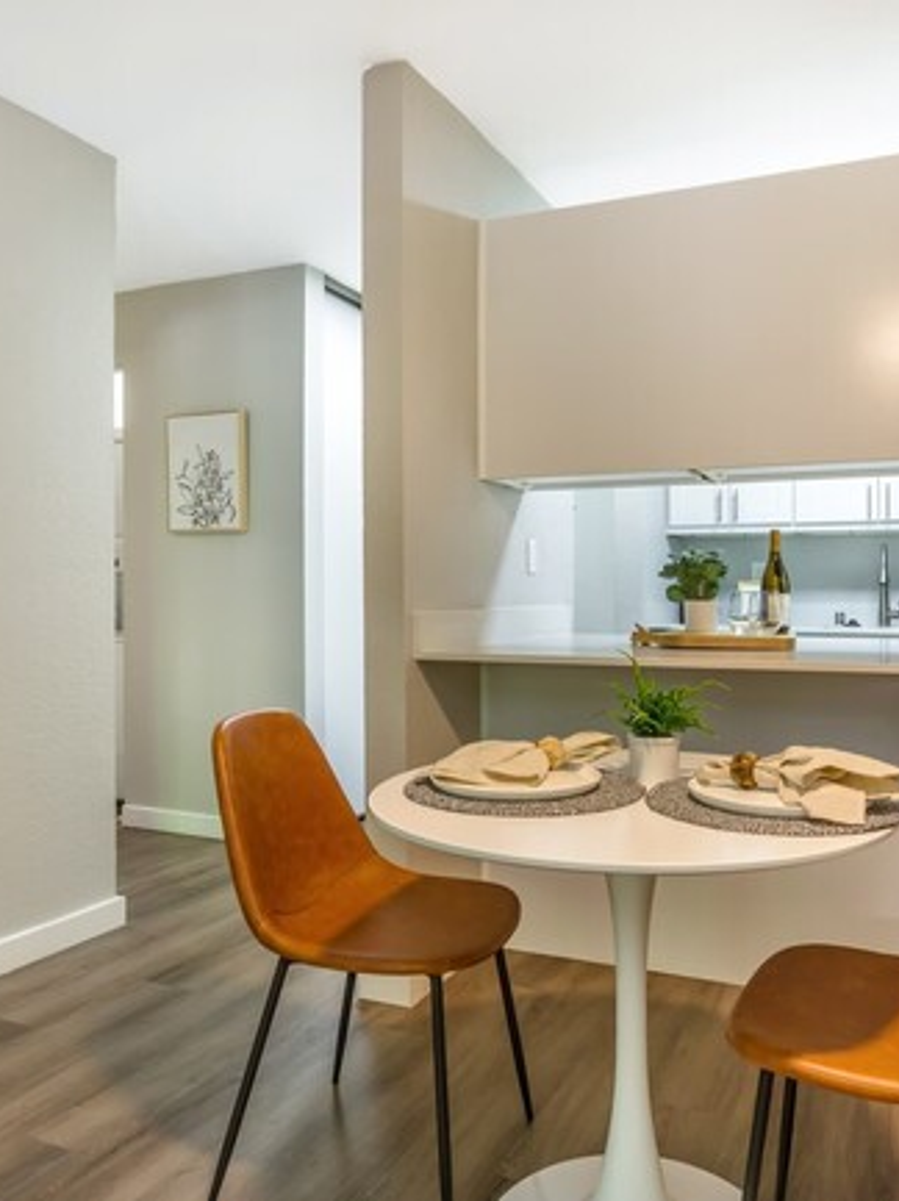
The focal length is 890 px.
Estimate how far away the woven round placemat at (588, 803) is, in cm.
146.6
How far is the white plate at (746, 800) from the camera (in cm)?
141.0
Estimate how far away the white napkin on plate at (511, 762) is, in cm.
155.3
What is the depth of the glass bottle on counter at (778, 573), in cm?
249.2
